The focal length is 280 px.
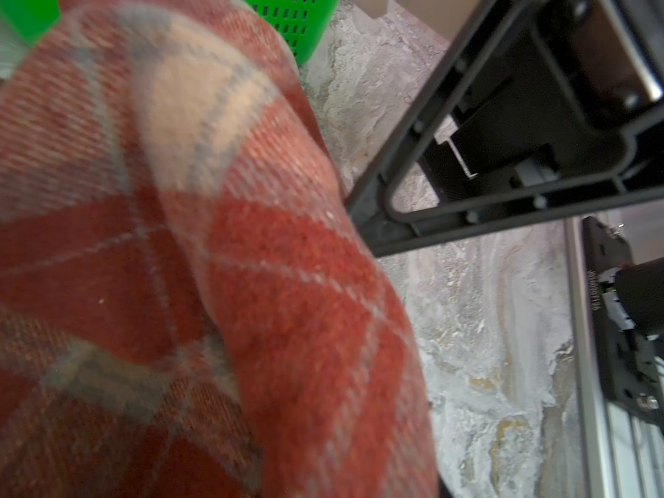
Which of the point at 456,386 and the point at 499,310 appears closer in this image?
the point at 456,386

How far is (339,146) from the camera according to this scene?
0.240 metres

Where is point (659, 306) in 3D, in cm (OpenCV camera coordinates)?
(30.7, 5.1, 23.9)

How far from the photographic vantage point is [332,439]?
0.149 ft

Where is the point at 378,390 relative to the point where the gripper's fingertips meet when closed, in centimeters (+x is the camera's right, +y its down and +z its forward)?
(0.1, -2.5, -4.5)

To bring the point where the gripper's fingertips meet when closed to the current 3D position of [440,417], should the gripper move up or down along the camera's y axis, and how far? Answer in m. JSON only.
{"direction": "down", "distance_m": 0.053}

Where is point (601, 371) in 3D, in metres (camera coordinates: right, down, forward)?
(0.246, 0.104, 0.237)

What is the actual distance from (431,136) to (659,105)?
48 mm

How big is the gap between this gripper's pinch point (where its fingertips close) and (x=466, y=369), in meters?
0.139

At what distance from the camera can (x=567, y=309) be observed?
25.6cm

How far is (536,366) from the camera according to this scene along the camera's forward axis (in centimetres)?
21.8

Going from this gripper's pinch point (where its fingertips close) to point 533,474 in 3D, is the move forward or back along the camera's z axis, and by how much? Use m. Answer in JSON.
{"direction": "forward", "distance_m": 0.087}

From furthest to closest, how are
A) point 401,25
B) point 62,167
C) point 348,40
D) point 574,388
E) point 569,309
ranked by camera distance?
point 401,25 → point 348,40 → point 569,309 → point 574,388 → point 62,167

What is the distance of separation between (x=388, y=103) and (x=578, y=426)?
31.5cm

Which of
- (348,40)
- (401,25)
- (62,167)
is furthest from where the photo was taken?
(401,25)

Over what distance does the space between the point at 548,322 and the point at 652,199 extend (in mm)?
233

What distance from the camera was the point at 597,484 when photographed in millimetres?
196

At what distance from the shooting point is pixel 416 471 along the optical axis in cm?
4.9

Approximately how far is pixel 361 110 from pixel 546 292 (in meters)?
0.243

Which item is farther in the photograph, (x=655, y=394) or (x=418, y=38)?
(x=418, y=38)

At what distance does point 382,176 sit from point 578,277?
1.070 feet

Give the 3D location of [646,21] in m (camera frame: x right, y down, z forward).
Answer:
(0.067, -0.045, 0.053)

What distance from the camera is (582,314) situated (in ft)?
0.856

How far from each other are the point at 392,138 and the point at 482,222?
0.107 feet

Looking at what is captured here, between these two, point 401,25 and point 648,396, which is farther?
point 401,25

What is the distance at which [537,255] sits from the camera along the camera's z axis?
27.2 centimetres

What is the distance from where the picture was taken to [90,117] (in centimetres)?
6.2
